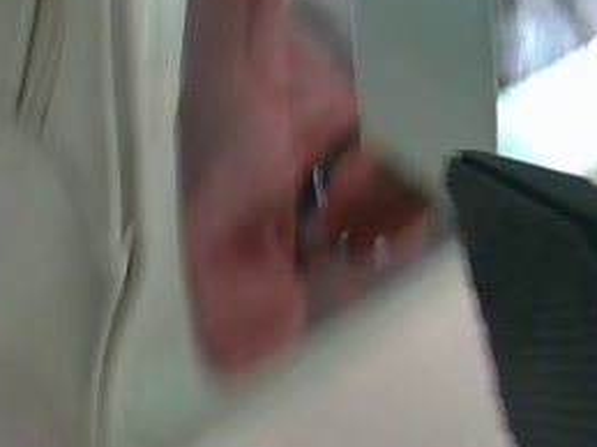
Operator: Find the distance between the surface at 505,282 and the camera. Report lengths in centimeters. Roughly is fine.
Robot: The estimated depth of the surface at 505,282 from the camera is 10 centimeters.
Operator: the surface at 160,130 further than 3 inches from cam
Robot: Yep.
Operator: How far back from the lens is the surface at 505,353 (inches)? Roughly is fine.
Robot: Relative to the camera, the surface at 505,353 sits at a depth of 4 inches.
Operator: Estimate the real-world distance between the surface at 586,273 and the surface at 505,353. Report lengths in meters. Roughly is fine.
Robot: A string stretched from the surface at 586,273 to the surface at 505,353 would measure 0.02 meters.
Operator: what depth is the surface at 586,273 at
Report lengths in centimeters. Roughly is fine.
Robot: The surface at 586,273 is at a depth of 8 centimeters.
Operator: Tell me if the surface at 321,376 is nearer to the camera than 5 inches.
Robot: Nope.
